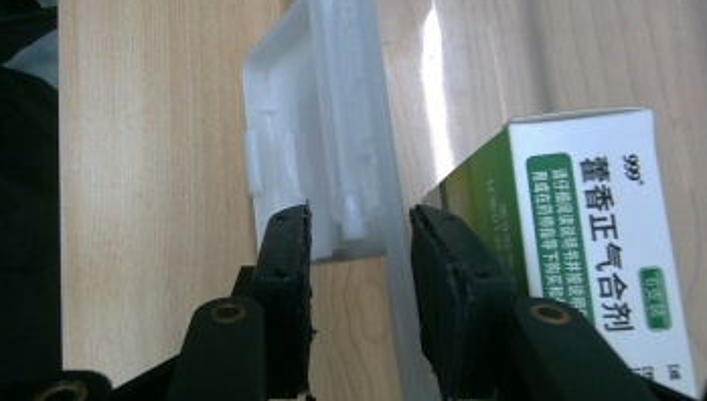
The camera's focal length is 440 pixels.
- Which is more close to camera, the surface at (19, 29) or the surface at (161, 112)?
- The surface at (161, 112).
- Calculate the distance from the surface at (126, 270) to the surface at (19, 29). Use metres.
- 0.306 metres.
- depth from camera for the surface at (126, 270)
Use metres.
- 0.179 metres.
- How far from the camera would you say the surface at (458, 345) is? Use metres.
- 0.072 metres.
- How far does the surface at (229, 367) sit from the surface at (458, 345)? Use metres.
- 0.037 metres.
